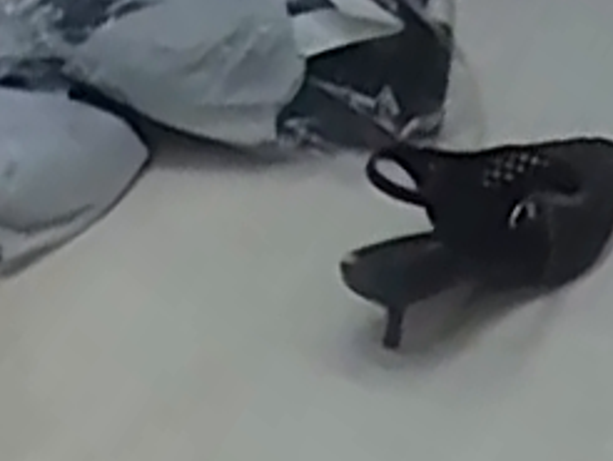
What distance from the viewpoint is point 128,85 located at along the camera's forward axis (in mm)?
999

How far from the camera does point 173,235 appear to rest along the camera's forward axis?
0.92 m

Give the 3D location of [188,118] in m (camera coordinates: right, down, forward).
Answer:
(-0.081, -0.076, 1.006)

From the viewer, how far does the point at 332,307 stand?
2.786ft

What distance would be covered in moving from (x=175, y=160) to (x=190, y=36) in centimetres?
9.4

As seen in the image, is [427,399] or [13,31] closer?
[427,399]

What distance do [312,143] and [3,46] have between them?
8.55 inches

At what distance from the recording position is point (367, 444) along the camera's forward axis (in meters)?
0.75

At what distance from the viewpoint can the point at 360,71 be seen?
39.79 inches

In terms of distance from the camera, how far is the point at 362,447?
74.6 cm

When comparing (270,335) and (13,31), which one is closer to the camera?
(270,335)

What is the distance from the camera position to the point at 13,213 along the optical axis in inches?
33.96

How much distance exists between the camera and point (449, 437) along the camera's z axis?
78.6 cm

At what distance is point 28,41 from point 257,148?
164 mm

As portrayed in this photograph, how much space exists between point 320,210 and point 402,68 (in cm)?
14.0

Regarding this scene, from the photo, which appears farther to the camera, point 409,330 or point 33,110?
point 33,110

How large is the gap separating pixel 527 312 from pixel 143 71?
0.31 m

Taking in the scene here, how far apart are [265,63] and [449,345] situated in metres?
0.28

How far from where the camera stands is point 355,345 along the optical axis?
2.776 feet

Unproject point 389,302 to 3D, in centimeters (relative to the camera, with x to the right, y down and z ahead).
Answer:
(4.7, 4.1, 83.8)

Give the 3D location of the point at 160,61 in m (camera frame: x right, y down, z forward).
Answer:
(-0.102, -0.119, 1.033)
